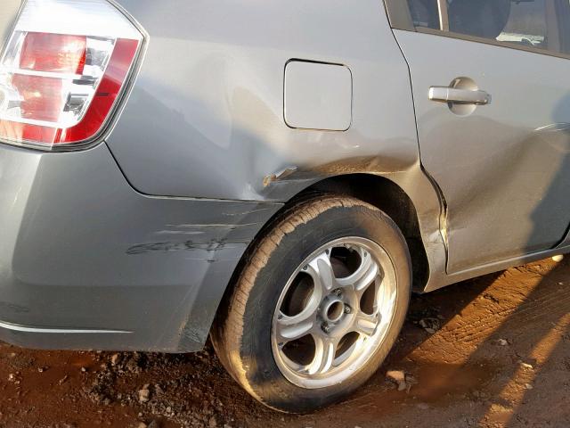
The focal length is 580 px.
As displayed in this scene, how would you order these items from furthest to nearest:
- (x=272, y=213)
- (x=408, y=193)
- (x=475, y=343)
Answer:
(x=475, y=343)
(x=408, y=193)
(x=272, y=213)

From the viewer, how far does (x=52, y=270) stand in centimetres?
161

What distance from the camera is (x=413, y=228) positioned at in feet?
7.95

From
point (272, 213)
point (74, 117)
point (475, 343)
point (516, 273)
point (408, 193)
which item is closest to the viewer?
point (74, 117)

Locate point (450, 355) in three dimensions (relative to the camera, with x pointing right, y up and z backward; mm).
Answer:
(781, -668, -2756)

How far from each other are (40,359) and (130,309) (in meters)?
1.04

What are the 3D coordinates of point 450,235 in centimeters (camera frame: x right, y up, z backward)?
(69, -9, -242)

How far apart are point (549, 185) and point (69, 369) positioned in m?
2.27

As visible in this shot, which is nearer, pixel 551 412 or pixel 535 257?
pixel 551 412

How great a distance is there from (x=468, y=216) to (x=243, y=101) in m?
1.19

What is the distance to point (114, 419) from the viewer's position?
2.21m

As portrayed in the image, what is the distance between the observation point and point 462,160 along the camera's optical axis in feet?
7.46

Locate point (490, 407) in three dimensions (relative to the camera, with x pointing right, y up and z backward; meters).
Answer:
(0.85, -0.80, -2.40)

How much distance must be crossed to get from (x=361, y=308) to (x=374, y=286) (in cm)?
12

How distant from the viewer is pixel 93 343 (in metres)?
1.79

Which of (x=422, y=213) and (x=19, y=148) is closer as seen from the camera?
(x=19, y=148)

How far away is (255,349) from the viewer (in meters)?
2.02

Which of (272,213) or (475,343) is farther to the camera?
(475,343)

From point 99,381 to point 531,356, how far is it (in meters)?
1.98

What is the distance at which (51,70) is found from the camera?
5.12ft

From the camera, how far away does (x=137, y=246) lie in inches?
66.5

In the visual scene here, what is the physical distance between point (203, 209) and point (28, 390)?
4.08ft

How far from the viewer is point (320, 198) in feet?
6.90
